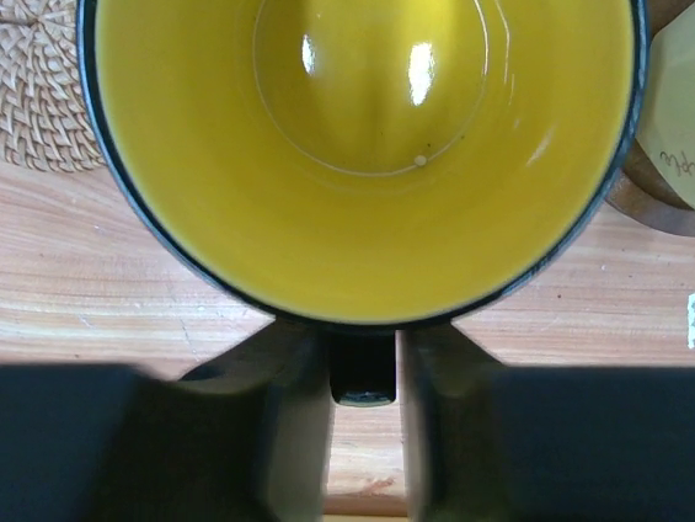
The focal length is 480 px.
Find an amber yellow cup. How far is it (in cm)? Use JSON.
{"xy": [367, 127], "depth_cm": 15.0}
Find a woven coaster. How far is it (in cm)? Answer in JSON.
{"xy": [44, 124], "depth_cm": 16.3}
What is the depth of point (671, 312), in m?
0.196
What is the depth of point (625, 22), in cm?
7.8
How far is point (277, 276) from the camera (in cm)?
9.0
